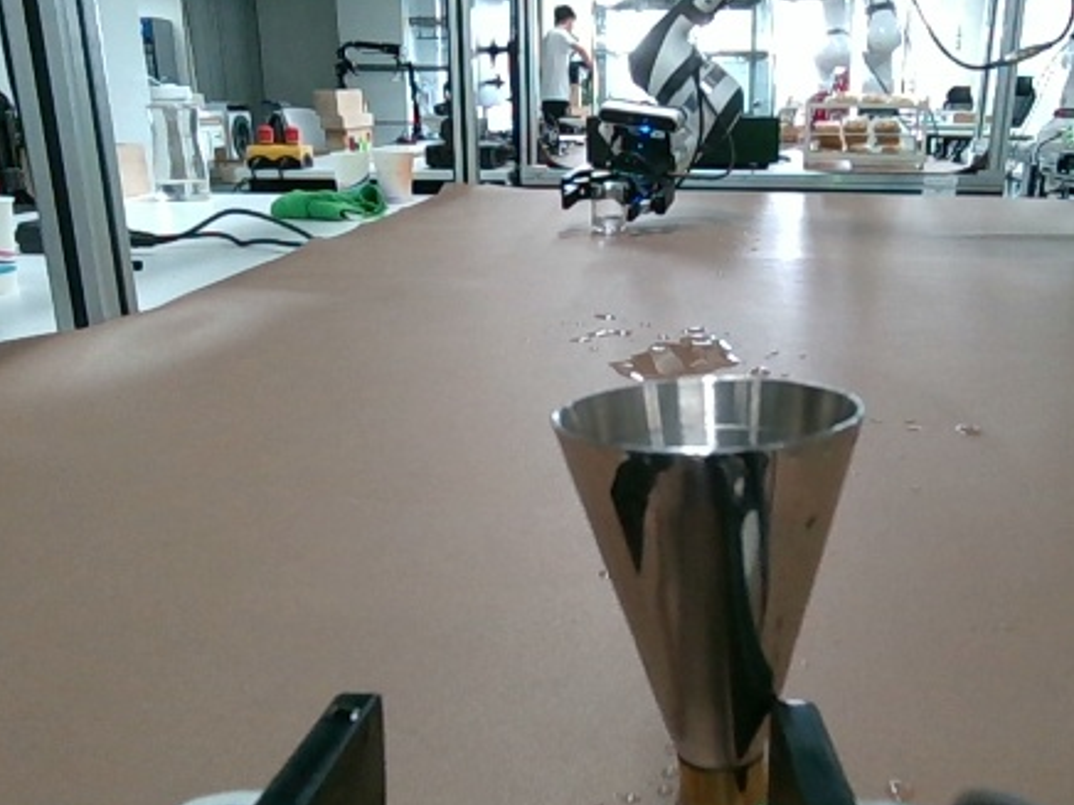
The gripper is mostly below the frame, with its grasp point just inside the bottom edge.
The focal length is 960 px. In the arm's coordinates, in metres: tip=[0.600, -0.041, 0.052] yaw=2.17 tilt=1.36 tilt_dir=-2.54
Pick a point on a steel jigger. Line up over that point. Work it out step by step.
Steel jigger: pixel (705, 547)
Going straight down, the gripper lands at: (573, 770)
Offset right in the image ≈ 0.020 m
Offset up in the image ≈ -0.020 m, after correcting for the viewing angle (in raw pixels, the point is above the landing spot)
Image right, in the arm's axes = (cos(yaw), sin(yaw)) = (cos(2.17), sin(2.17)) = (-0.564, 0.826)
Image up, in the arm's axes = (-sin(yaw), cos(yaw)) = (-0.826, -0.564)
Move = offset right × image right + offset up × image up = 0.020 × (-0.564, 0.826) + (-0.020) × (-0.826, -0.564) = (0.005, 0.028) m
Goal = tip + move = (0.600, -0.041) + (0.005, 0.028) = (0.605, -0.013) m
Distance to move = √(0.005² + 0.028²) = 0.028 m
Lined up to begin with (within 0.02 m)? 0.028 ≥ 0.02, so no
